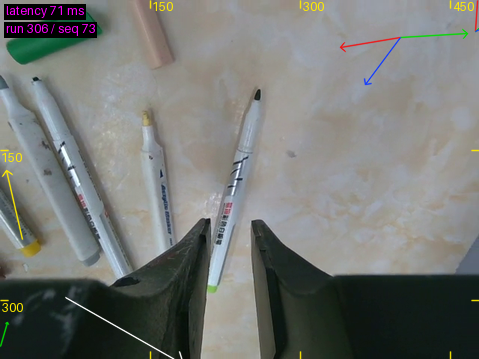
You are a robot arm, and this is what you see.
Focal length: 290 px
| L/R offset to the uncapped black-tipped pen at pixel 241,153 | 0.5 cm right. |
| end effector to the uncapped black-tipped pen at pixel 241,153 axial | 4.0 cm. |
